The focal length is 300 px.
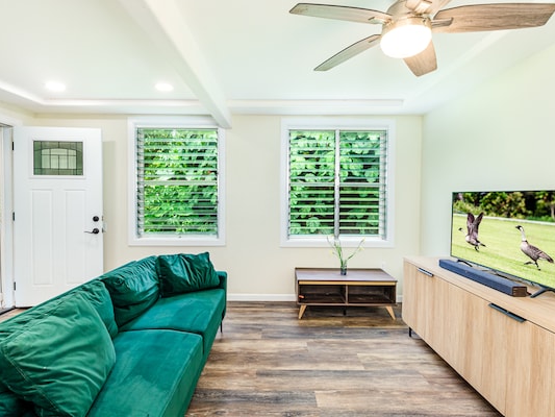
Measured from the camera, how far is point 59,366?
1177 mm

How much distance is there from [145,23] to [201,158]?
234 centimetres

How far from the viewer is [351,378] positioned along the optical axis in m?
2.27

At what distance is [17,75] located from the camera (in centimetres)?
264

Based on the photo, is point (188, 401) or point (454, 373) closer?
point (188, 401)

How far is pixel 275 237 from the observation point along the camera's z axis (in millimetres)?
3869

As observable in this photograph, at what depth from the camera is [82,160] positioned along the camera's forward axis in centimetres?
343

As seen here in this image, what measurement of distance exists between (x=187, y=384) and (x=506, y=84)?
10.5 feet

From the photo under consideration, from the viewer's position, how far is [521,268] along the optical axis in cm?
203

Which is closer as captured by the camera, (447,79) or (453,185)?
(447,79)

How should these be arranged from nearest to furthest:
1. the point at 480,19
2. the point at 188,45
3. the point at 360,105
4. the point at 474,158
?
the point at 480,19
the point at 188,45
the point at 474,158
the point at 360,105

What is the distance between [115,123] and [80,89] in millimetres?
740

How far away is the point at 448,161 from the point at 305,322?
2.32 metres

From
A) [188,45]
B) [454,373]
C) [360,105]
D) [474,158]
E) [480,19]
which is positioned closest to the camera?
[480,19]

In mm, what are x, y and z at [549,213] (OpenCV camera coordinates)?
(1612, 27, 1859)

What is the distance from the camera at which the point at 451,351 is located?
89.4 inches

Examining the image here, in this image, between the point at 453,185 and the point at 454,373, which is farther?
the point at 453,185

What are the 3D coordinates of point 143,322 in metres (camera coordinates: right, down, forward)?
(-0.94, 0.79, 2.06)

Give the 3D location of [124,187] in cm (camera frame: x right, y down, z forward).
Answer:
(-195, -27, 375)

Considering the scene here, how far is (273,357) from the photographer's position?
8.34 feet

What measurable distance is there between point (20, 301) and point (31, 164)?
5.28 feet

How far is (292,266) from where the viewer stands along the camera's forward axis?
3.90 meters

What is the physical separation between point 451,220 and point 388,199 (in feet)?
3.21
